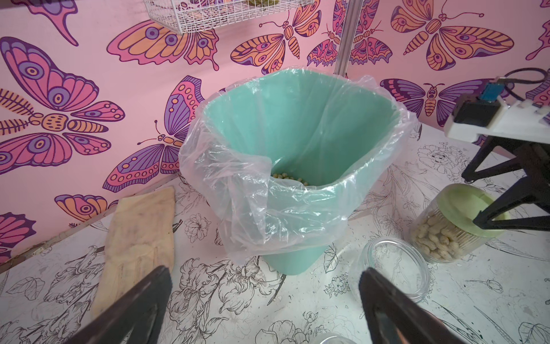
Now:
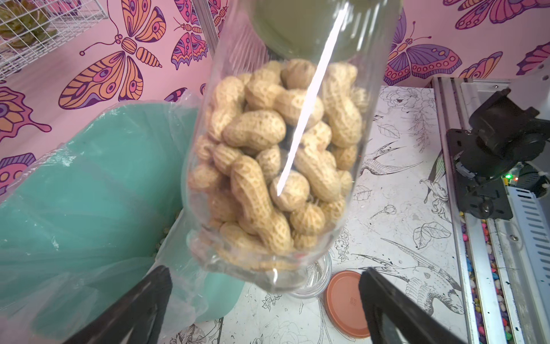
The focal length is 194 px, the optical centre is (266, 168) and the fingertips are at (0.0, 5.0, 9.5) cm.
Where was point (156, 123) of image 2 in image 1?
[317, 92]
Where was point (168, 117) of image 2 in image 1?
[337, 91]
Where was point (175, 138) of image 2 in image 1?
[326, 111]
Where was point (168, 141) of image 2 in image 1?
[314, 111]
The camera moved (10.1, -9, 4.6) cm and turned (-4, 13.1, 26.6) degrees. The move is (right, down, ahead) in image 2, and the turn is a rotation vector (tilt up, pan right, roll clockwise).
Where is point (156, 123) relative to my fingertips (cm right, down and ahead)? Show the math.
Same point in image 1: (317, 92)
Lens distortion: small
Corrected for the turn = (317, 92) rotated by (4, -13.1, -26.6) degrees = (231, 72)
Disparity in x = 231 - 156 = 75 px
Pixels from centre = 231 - 266 = -35 px
Depth = (focal length * move right - pixels from centre * move ahead) / disparity = (194 * 10.1 - (-35) * 4.6) / 75 = (1959.4 - (-161)) / 75 = 2120.4 / 75 = 28.3 cm
Right of the camera: about -16.0 cm
Down from the camera: about -6.2 cm
From the fingertips = (right, down, depth) - fingertips = (-16.0, -6.2, 28.3) - (0.0, 5.0, 9.5) = (-16.0, -11.2, 18.8) cm
Would the fingertips close on that exact spot? no
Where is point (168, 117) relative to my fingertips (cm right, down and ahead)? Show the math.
Same point in image 1: (337, 91)
Lens distortion: small
Corrected for the turn = (337, 91) rotated by (4, -13.1, -26.6) degrees = (249, 64)
Disparity in x = 249 - 168 = 81 px
Pixels from centre = 249 - 266 = -17 px
Depth = (focal length * move right - pixels from centre * move ahead) / disparity = (194 * 10.1 - (-17) * 4.6) / 81 = (1959.4 - (-78.2)) / 81 = 2037.6 / 81 = 25.2 cm
Right of the camera: about -12.6 cm
Down from the camera: about -6.2 cm
From the fingertips = (right, down, depth) - fingertips = (-12.6, -6.2, 25.2) - (0.0, 5.0, 9.5) = (-12.6, -11.2, 15.7) cm
Would the fingertips close on that exact spot? no
